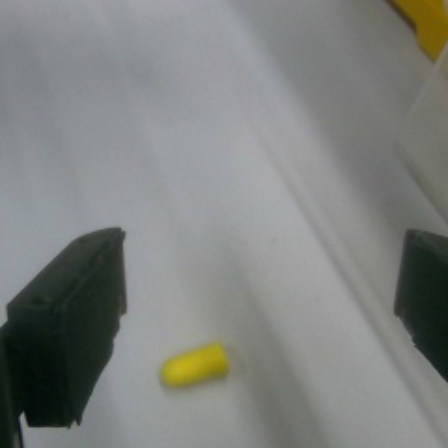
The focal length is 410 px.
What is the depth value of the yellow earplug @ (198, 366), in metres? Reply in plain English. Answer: Measured from the camera, the yellow earplug @ (198, 366) is 0.146 m away.
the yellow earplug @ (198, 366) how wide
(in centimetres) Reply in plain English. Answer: The physical width of the yellow earplug @ (198, 366) comes out to 1.1 cm.
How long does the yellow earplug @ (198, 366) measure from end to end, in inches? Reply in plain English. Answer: Measured end to end, the yellow earplug @ (198, 366) is approximately 1.0 in.
